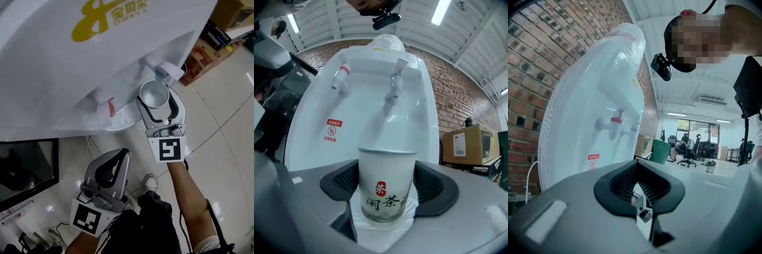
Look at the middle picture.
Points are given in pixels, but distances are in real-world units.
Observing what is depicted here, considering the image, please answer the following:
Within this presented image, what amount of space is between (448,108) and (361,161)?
964mm

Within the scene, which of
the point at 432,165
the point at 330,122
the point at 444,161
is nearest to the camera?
the point at 432,165

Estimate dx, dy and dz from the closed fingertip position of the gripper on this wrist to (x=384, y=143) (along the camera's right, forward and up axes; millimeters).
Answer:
(5, 32, 21)

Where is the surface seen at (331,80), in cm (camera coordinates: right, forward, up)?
(-12.5, 15.0, 11.4)

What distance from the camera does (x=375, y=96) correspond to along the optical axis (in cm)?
15.6

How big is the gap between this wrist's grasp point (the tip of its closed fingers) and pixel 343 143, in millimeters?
80

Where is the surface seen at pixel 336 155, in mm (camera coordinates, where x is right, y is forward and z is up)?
(-85, 128, -54)

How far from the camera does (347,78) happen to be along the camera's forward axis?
0.16 metres

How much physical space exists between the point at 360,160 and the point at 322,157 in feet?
0.36

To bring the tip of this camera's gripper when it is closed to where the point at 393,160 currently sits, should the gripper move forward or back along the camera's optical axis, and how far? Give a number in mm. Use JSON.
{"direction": "back", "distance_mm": 47}

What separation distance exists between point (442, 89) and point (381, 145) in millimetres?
1042

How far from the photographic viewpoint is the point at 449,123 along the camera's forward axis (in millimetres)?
579

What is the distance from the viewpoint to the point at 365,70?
0.535ft

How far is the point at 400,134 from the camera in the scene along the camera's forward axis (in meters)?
0.14

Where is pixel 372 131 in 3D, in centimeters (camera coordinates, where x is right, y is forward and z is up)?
(-1.7, 14.2, -0.8)

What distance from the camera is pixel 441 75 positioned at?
0.78 metres

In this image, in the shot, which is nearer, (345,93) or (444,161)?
(345,93)

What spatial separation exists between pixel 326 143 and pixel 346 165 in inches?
3.82

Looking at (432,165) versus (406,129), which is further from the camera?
(406,129)

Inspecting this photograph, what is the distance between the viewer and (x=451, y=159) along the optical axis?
378 mm

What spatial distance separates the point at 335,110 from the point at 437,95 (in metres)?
0.92

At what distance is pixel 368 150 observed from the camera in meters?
0.07

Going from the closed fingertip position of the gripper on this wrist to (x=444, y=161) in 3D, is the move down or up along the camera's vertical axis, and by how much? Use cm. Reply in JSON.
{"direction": "down", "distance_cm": 22.1}

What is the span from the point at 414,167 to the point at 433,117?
107mm

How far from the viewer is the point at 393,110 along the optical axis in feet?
0.50

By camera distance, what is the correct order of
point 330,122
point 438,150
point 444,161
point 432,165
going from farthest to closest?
1. point 444,161
2. point 330,122
3. point 438,150
4. point 432,165

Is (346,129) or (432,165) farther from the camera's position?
(346,129)
